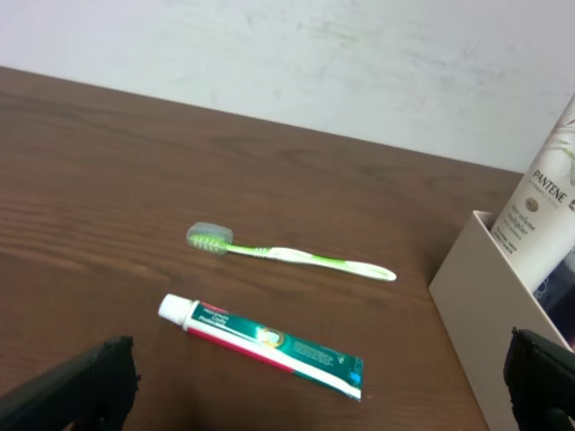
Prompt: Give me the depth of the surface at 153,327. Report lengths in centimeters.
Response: 27.1

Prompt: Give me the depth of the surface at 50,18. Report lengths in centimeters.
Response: 51.2

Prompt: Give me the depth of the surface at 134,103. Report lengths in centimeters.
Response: 54.5

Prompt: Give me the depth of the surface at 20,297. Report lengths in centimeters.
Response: 27.2

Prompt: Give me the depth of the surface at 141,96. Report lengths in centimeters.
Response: 57.3

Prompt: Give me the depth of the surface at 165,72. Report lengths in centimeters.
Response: 55.2

